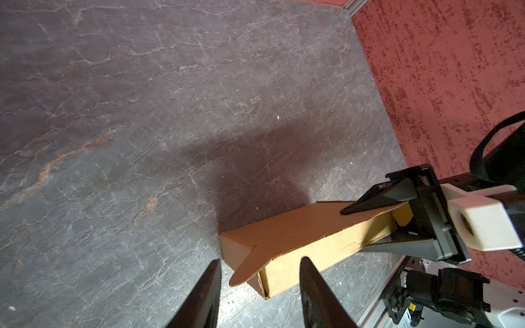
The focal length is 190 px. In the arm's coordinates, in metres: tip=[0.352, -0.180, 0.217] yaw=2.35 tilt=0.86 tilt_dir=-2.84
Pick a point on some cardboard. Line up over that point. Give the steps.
Cardboard: at (265, 247)
Going straight down, the gripper lands at: (193, 236)
Error right in the image ≈ 0.046 m
Error up in the image ≈ -0.002 m
Image right, in the arm's axes = (cos(yaw), sin(yaw)) = (cos(2.35), sin(2.35)) = (-0.703, 0.711)
Image up, in the arm's axes = (-sin(yaw), cos(yaw)) = (-0.711, -0.703)
Move = error right × image right + error up × image up = 0.046 × (-0.703, 0.711) + (-0.002) × (-0.711, -0.703) = (-0.031, 0.034) m
Goal = tip + move = (0.352, -0.180) + (-0.031, 0.034) = (0.321, -0.146) m
Length of the move = √((-0.031)² + 0.034²) = 0.046 m
Lined up to begin with (within 0.02 m)? 0.046 ≥ 0.02, so no
